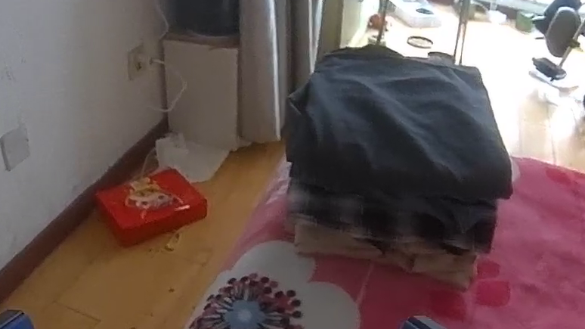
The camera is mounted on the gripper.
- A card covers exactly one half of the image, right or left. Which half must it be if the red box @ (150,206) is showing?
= right
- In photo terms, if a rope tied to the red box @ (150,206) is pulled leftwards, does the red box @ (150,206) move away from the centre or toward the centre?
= away from the centre
